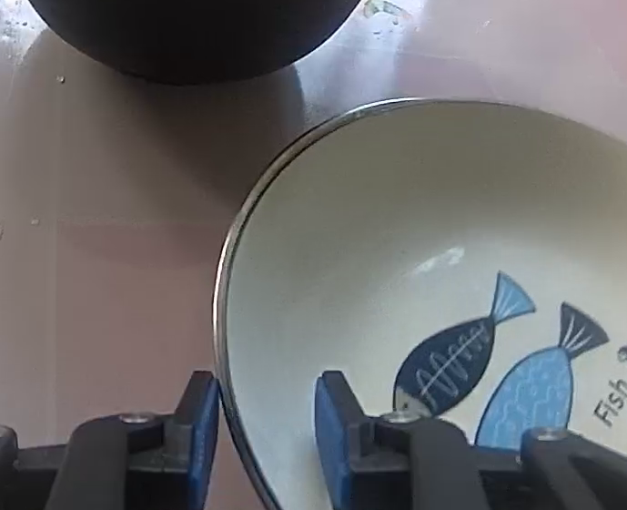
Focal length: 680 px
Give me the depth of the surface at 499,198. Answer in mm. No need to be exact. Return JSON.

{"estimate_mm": 225}

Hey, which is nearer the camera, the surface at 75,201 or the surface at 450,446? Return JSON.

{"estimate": "surface at 450,446"}

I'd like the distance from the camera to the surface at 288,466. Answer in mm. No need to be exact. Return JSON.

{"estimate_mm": 149}

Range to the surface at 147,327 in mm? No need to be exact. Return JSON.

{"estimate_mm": 197}

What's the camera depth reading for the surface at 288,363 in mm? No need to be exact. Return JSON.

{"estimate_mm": 171}

